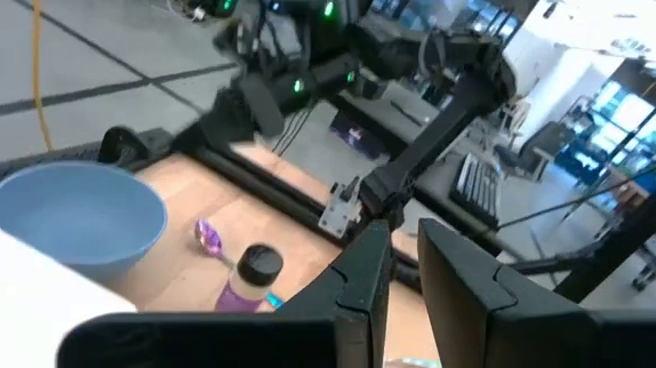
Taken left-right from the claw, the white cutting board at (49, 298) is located 0.270 meters to the left.
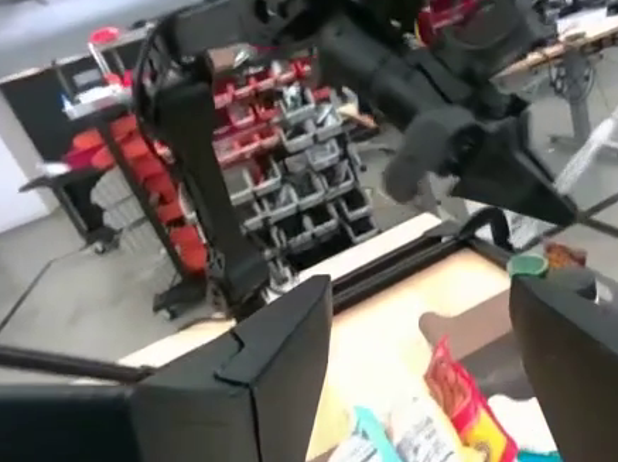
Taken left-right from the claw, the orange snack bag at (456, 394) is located 0.054 meters to the right.
